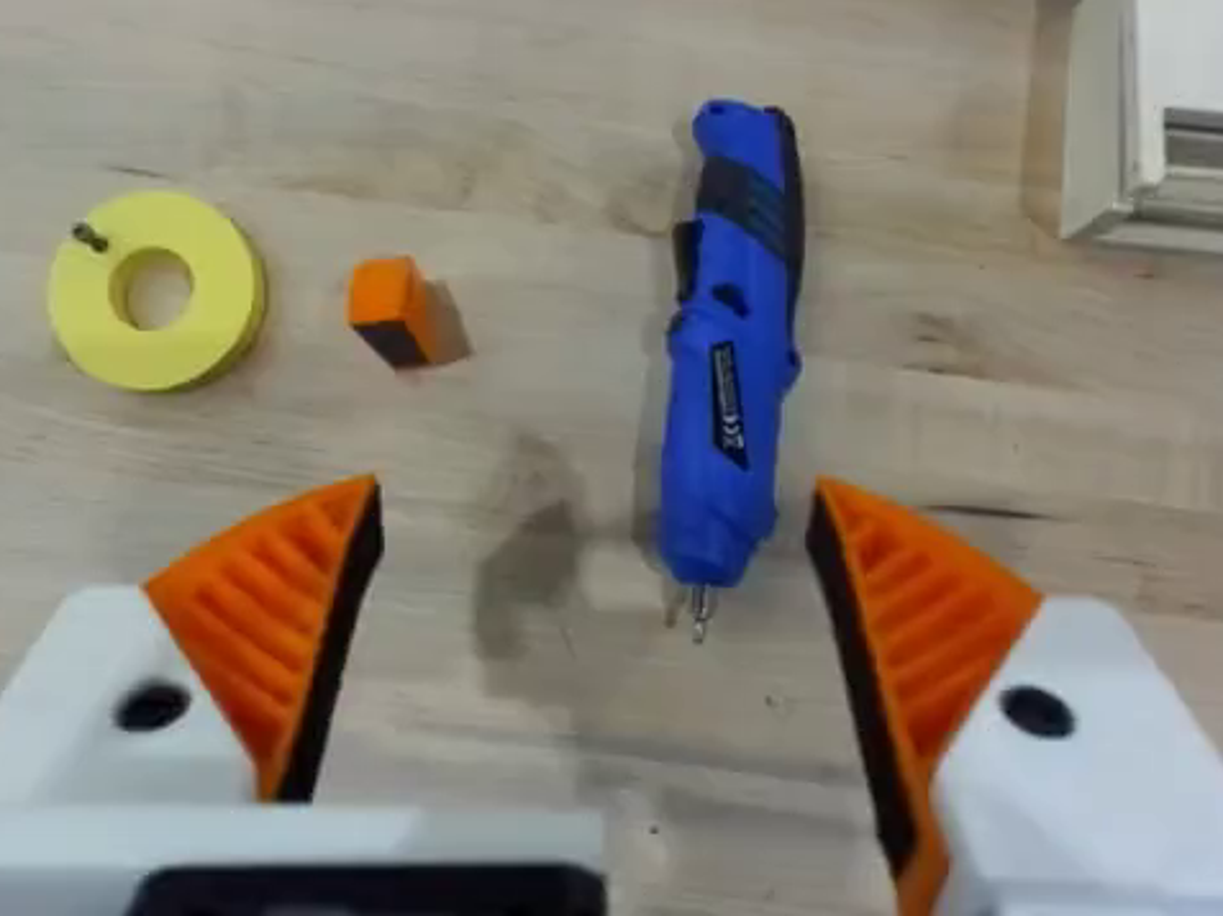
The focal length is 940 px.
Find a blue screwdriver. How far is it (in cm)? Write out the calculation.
Position in the image: (739, 247)
Endpoints: (722, 587), (744, 102)
Size in the image = sqrt((744 - 722)^2 + (587 - 102)^2) = 485 px
Physical size: about 20.4 cm
Depth = focal length * physical size / size in the image = 940 * 20.4 / 485 = 39.5 cm
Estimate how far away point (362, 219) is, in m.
0.429
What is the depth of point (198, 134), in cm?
43.3
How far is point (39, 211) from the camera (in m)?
0.428
